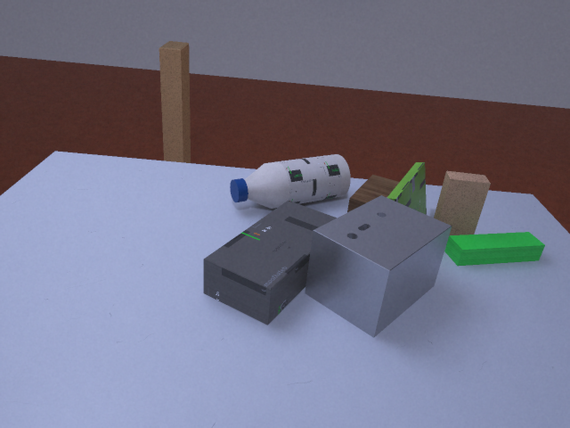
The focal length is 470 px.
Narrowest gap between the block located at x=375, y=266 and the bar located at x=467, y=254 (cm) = 5.8
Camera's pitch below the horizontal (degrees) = 29
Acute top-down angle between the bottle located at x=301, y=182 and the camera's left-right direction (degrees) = 28
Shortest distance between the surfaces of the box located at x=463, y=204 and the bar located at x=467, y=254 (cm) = 0.8
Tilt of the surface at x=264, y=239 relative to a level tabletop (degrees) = 0
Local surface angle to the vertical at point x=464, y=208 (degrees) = 0
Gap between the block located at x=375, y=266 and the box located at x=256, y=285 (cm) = 0.5
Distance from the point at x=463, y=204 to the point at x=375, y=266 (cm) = 21.8
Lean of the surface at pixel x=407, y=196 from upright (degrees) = 15
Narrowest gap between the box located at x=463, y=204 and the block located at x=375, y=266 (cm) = 8.4
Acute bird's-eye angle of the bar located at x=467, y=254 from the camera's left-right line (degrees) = 12
